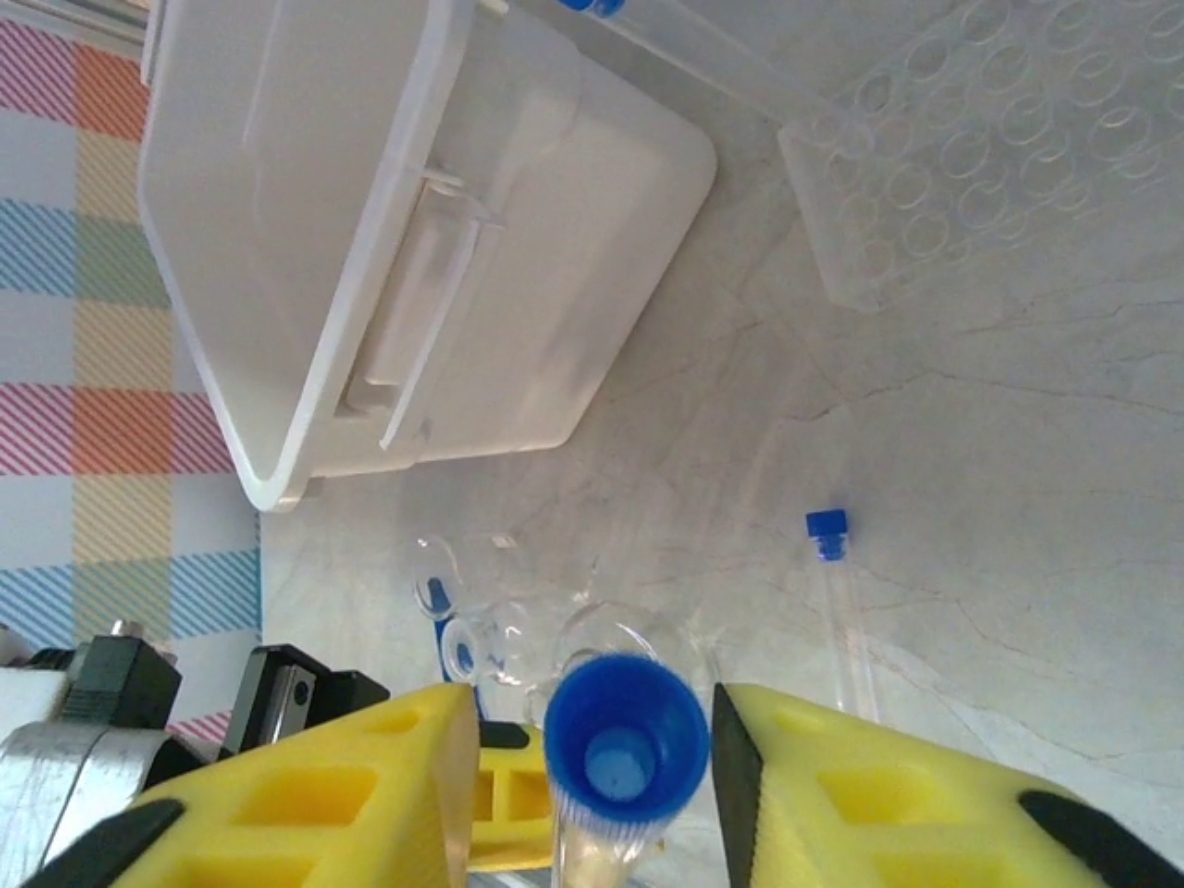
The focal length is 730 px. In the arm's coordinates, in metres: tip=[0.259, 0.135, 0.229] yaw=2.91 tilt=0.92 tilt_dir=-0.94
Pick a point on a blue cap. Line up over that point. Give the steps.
Blue cap: at (626, 740)
Going straight down, the gripper lands at: (1045, 581)
Error right in the image ≈ 0.014 m, after correcting for the viewing angle (in raw pixels, the point is left of the landing spot)
Error up in the image ≈ 0.002 m
Image right, in the arm's axes = (cos(yaw), sin(yaw)) = (cos(2.91), sin(2.91)) = (-0.973, 0.230)
Image up, in the arm's axes = (-sin(yaw), cos(yaw)) = (-0.230, -0.973)
Move = error right · image right + error up · image up = 0.014 · (-0.973, 0.230) + 0.002 · (-0.230, -0.973) = (-0.014, 0.001) m
Goal = tip + move = (0.259, 0.135) + (-0.014, 0.001) = (0.245, 0.136) m
Distance to move = √((-0.014)² + 0.001²) = 0.014 m
Already lined up (within 0.02 m)? 0.014 < 0.02, so yes
